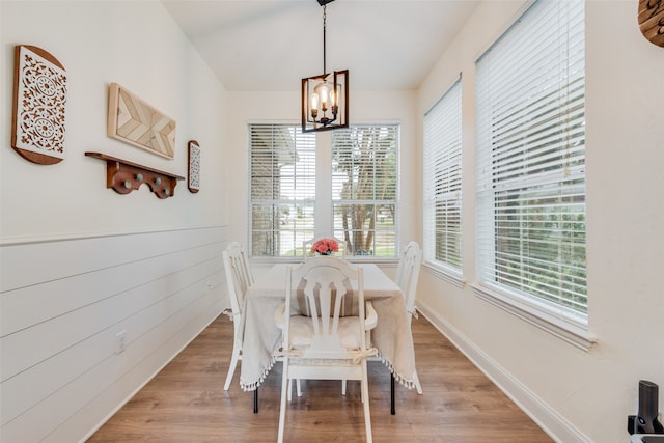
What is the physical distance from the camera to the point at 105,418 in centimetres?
158

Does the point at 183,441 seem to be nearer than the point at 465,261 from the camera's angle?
Yes

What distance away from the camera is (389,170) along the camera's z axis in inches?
147

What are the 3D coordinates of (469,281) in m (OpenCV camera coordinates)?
(1.16, 0.51, 2.33)

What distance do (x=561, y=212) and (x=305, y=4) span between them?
2.30 metres

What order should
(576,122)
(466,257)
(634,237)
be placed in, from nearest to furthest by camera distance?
1. (634,237)
2. (576,122)
3. (466,257)

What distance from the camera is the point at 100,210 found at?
1579 millimetres

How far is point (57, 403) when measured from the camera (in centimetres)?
131

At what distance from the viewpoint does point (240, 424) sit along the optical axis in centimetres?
154

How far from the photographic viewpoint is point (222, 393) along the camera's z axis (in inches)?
71.2

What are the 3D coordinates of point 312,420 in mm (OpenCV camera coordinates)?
(-109, 1126, 1565)

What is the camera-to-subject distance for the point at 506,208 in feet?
6.26

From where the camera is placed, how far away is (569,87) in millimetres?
1420

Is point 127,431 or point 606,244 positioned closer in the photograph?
point 606,244

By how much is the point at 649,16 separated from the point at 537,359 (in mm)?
1612

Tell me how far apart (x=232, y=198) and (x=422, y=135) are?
257 centimetres

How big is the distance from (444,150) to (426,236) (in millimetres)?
1035

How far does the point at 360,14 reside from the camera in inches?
90.0

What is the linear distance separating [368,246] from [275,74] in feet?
7.89

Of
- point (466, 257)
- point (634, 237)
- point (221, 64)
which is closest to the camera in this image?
point (634, 237)

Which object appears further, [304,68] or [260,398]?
[304,68]

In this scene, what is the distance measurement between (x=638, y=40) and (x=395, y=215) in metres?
2.73

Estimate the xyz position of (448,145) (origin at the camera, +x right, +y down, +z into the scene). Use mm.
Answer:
(1188, -771, 2818)
